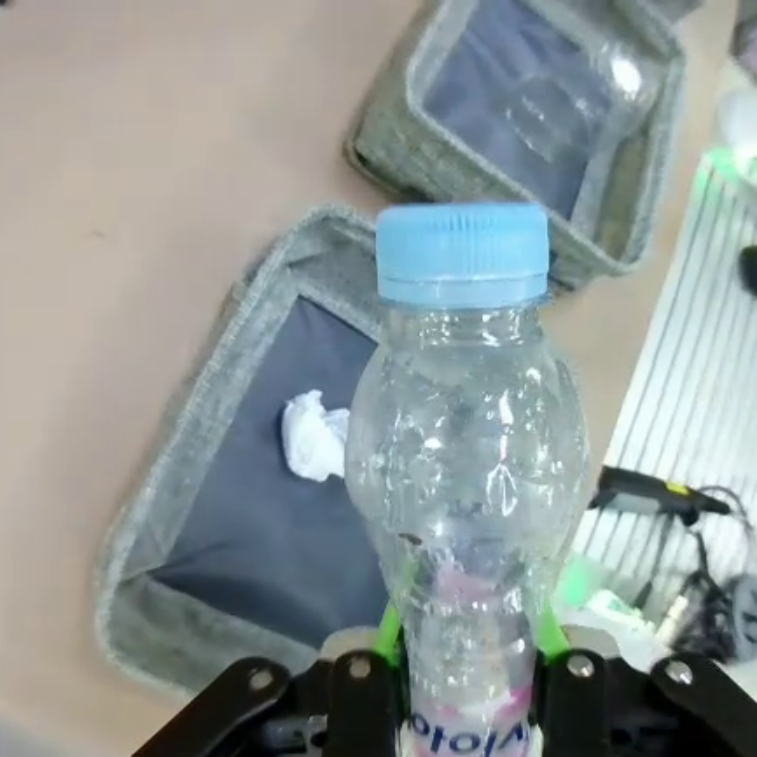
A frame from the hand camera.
Query: For moving the bottle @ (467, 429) to the blue cap @ (444, 254), state the direction in the image: up or down.
Result: up
Query: Can you confirm whether the blue cap @ (444, 254) is wider than 4cm? (yes/no)
Result: no
